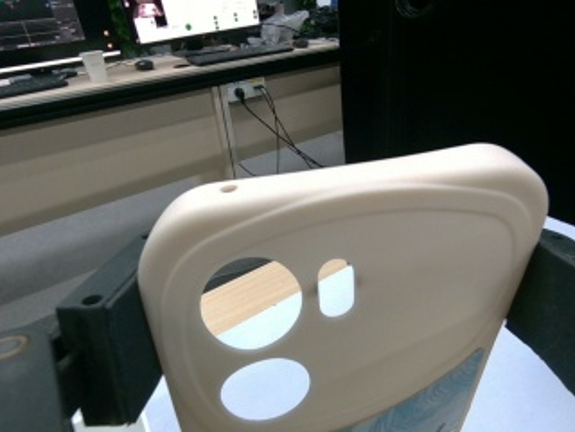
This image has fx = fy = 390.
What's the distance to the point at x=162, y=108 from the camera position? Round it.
5 ft
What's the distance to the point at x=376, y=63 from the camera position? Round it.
4 ft
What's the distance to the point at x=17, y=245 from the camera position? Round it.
6 ft
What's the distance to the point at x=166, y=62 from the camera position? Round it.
5 ft
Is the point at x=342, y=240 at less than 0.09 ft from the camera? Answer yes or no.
no
